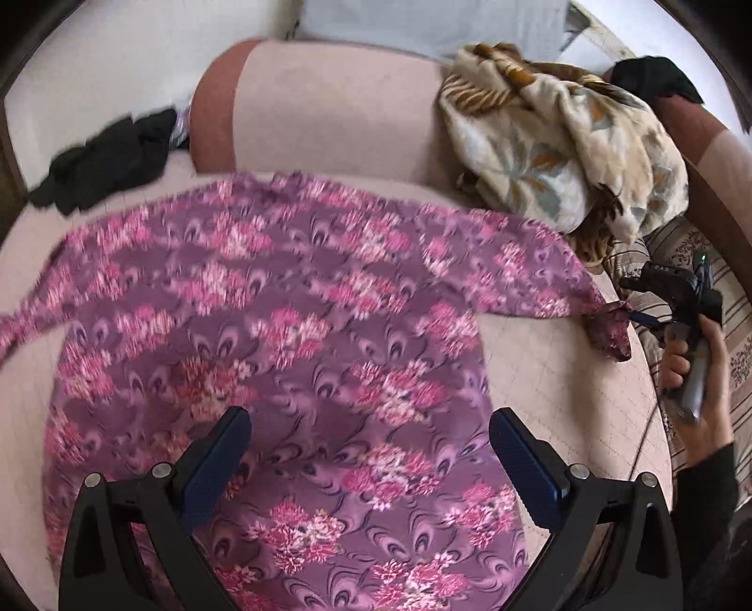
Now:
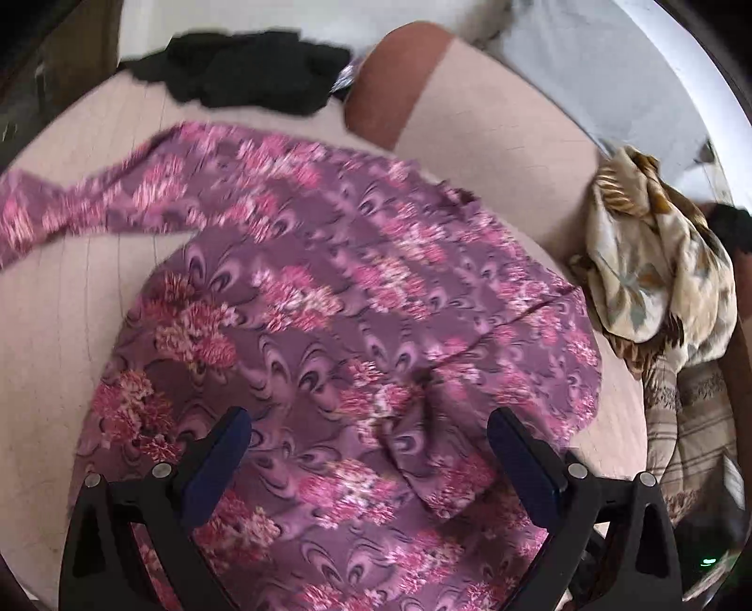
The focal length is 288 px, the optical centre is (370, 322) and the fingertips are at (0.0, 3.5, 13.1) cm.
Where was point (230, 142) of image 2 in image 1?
[91, 236]
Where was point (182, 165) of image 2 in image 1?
[68, 267]
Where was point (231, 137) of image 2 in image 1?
[91, 233]
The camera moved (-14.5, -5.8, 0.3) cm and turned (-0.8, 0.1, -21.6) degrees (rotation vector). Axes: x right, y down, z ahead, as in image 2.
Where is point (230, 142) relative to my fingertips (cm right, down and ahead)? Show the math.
Same point in image 1: (91, 236)
Lens distortion: too large to triangulate
Depth by eye ≈ 20.2 cm
Right of the camera ≈ -12.8 cm
Down from the camera ≈ -16.5 cm
From the fingertips = (right, down, depth) - fingertips = (-12.8, -16.5, 20.2) - (0.0, 3.5, 13.1) = (-12.8, -20.0, 7.1) cm
Is that point where the fingertips would close? no
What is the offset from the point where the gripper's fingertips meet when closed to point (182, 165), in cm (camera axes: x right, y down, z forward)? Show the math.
Same point in image 1: (68, 267)
Lens distortion: too large to triangulate
Depth by eye ≈ 18.4 cm
Right of the camera ≈ -16.5 cm
Down from the camera ≈ -13.8 cm
From the fingertips = (right, down, depth) - fingertips = (-16.5, -13.8, 18.4) - (0.0, 3.5, 13.1) = (-16.5, -17.3, 5.3) cm
Is that point where the fingertips would close? no
